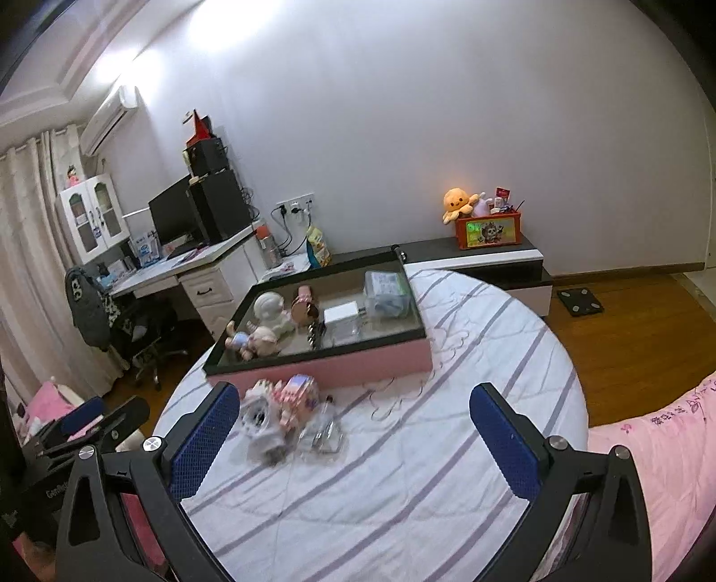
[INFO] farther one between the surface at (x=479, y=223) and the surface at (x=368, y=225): The surface at (x=368, y=225)
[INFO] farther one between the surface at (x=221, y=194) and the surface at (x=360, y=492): The surface at (x=221, y=194)
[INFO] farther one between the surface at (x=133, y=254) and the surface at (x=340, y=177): The surface at (x=133, y=254)
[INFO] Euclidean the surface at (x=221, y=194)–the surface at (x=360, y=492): 152 centimeters
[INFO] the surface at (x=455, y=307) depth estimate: 37 centimeters
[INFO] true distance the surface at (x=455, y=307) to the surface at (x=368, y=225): 121 centimeters
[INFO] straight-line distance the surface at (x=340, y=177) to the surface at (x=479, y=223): 76 centimeters
